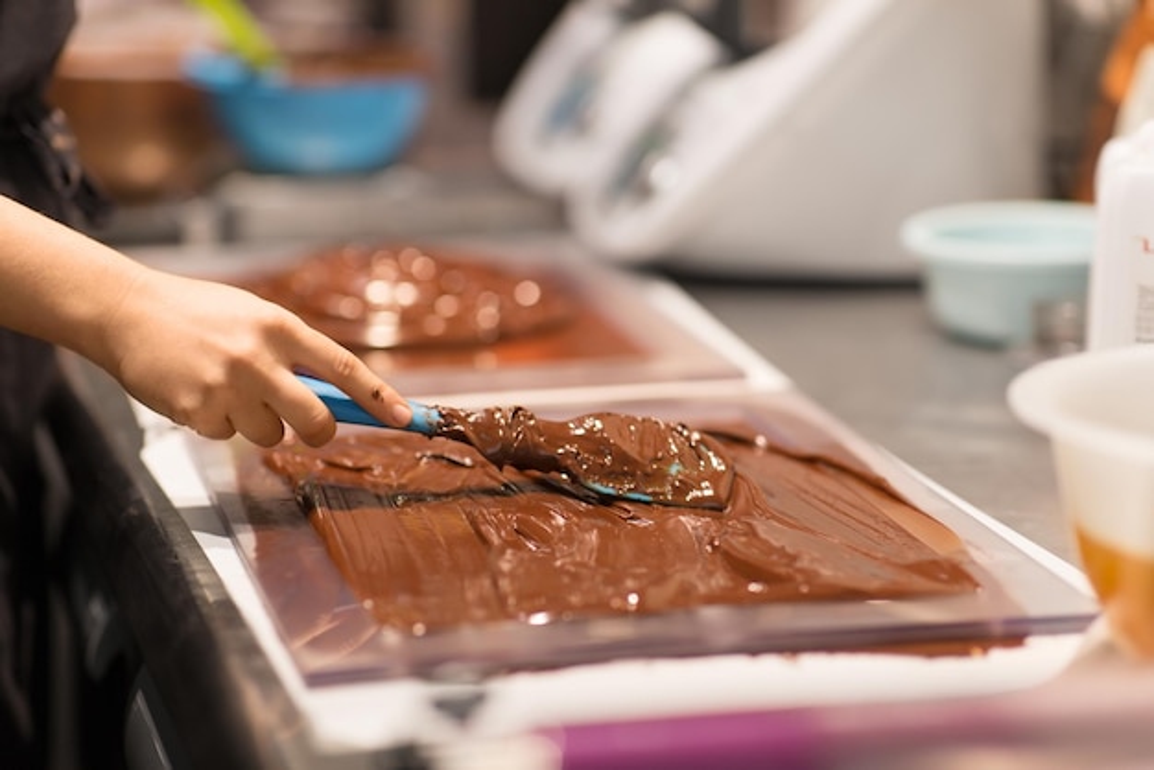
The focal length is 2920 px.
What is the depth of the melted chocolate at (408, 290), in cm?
211.3
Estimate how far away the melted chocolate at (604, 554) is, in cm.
152.9
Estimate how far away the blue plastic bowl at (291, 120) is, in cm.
281.2
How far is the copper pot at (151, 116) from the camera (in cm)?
263.3
